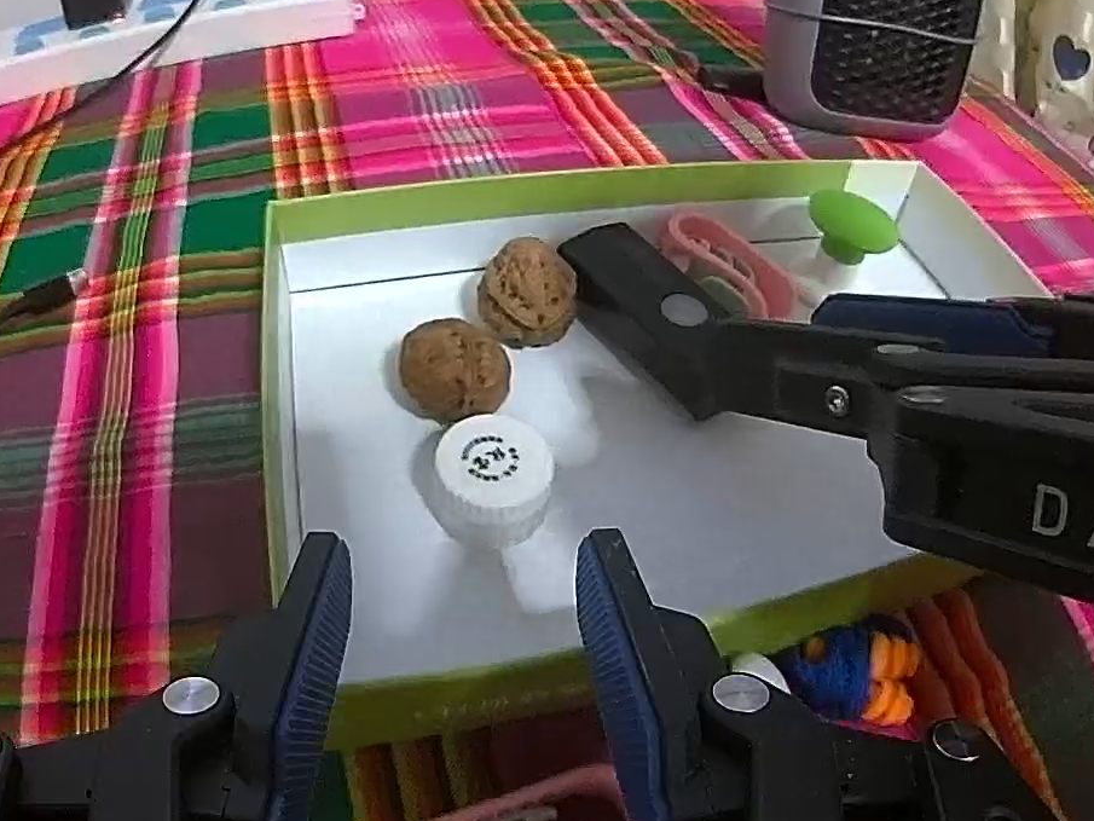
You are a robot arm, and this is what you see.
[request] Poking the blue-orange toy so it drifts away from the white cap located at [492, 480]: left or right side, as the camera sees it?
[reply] left
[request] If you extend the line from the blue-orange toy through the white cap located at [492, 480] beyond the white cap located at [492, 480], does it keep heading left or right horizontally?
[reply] left
